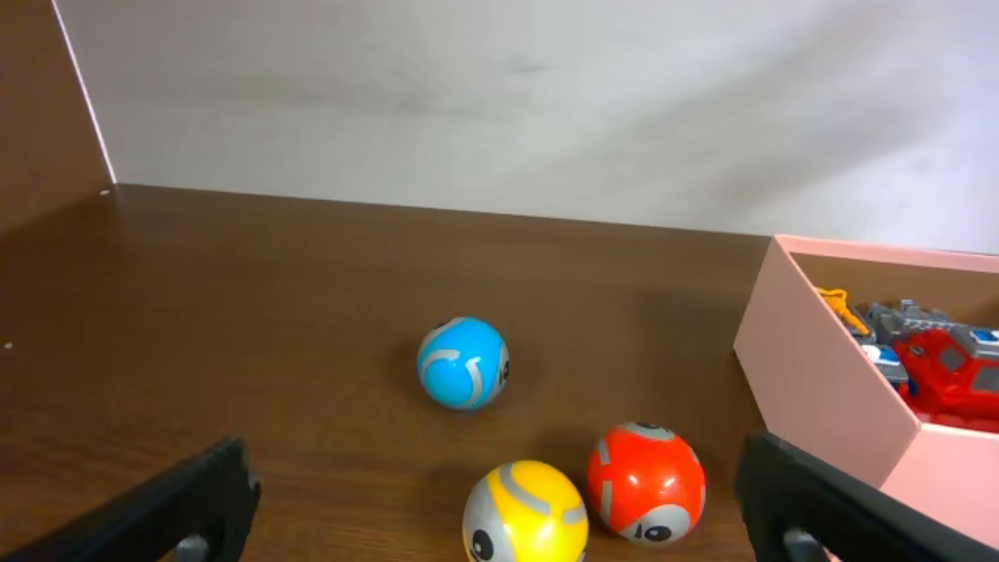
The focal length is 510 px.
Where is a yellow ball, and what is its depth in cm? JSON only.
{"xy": [525, 525], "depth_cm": 21.8}
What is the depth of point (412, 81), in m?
0.577
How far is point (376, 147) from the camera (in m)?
0.619
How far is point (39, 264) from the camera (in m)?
0.488
